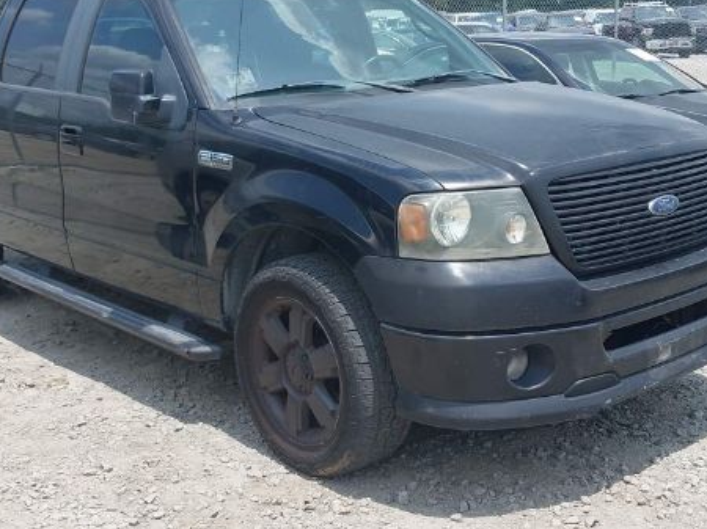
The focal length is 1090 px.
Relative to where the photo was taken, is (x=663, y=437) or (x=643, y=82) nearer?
(x=663, y=437)

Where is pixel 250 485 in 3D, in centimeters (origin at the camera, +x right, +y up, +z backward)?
(-38, -82, -410)

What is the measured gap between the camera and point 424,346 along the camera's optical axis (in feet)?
11.8

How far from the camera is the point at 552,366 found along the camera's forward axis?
3655 millimetres

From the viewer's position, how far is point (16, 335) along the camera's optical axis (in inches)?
239

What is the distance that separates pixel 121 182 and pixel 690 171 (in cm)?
240

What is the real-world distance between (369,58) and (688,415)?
6.75 ft

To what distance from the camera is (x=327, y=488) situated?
4.04 metres

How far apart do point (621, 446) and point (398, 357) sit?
118cm

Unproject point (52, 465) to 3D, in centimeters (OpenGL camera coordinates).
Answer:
(-118, -79, -436)

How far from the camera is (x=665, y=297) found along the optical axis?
392cm

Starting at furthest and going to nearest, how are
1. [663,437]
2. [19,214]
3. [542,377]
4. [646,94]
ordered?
[646,94] → [19,214] → [663,437] → [542,377]

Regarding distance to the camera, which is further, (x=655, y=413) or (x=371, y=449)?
(x=655, y=413)

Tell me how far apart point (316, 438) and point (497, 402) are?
0.75 metres

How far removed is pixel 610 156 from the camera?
12.6ft

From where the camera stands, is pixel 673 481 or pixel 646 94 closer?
pixel 673 481

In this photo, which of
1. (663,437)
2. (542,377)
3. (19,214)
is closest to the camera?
(542,377)

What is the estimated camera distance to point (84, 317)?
631 cm

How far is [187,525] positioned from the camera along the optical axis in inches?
151

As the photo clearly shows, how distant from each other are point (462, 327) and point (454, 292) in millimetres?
115

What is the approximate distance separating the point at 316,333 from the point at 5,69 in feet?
9.01

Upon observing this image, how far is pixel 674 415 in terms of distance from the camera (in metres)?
4.59

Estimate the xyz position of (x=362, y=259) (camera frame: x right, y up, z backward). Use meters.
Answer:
(0.03, 0.02, -3.69)
